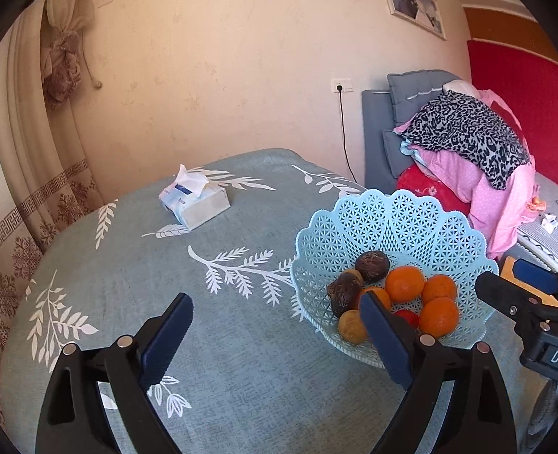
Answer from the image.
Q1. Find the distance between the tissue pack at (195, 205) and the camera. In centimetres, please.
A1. 34.9 centimetres

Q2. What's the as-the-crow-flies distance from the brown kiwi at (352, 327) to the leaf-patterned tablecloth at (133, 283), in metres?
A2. 0.296 metres

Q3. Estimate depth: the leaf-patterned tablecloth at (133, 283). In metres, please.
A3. 0.272 metres

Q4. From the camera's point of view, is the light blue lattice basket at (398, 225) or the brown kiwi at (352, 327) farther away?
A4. The light blue lattice basket

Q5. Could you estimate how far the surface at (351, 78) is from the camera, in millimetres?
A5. 1198 millimetres

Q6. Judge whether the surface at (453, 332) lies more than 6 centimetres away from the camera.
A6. Yes

